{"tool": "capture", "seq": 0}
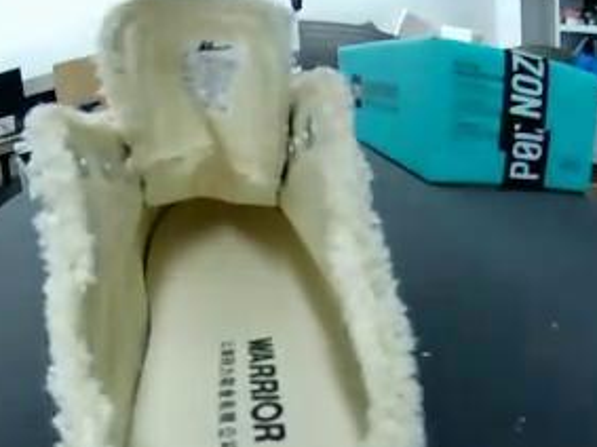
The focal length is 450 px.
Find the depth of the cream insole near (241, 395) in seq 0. 10.4 centimeters.
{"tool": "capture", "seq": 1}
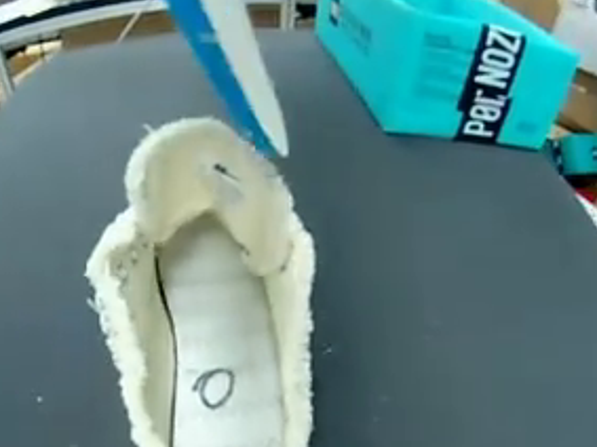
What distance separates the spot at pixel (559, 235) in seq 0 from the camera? 31.2 centimeters.
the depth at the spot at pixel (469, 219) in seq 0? 32.8 centimeters.
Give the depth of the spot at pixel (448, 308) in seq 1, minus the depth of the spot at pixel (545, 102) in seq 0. -10.4 centimeters.
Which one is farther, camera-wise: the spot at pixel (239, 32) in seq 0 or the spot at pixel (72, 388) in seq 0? The spot at pixel (239, 32) in seq 0.
